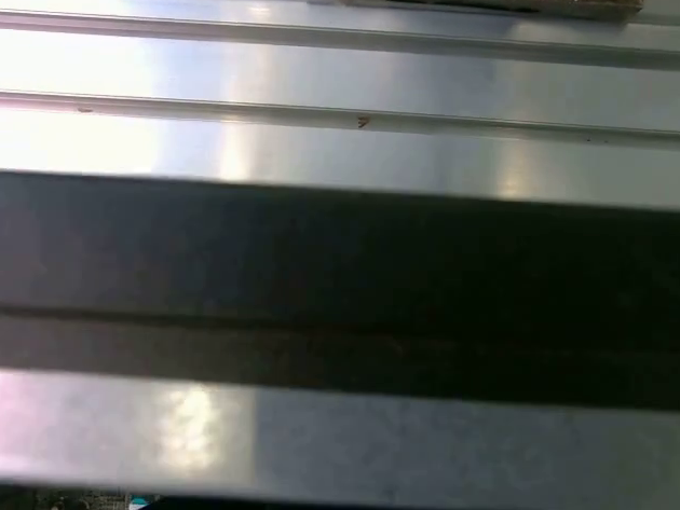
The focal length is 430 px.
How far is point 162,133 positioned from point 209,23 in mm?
60

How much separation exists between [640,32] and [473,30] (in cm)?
8.3

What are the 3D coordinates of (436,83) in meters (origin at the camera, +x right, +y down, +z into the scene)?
(0.047, -0.084, 0.209)

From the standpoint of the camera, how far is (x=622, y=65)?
0.686ft

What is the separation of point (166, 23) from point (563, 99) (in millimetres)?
200

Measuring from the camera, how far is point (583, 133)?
20.9 cm

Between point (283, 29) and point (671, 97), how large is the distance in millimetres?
193

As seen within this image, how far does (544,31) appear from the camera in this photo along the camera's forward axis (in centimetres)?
20.9

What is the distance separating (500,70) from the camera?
0.21 metres

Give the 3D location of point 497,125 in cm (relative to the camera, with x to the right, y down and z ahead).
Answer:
(7.7, -6.3, 20.9)

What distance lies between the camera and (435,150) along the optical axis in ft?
0.68

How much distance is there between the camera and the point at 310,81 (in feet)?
0.69

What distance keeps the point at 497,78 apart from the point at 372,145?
0.07 metres

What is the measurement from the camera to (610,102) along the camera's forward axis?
0.679 feet

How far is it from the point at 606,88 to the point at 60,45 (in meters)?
0.27

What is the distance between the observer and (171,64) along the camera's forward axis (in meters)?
0.21

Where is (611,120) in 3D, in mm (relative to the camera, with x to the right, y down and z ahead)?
(133, -66, 206)

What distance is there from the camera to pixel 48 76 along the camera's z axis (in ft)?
0.69
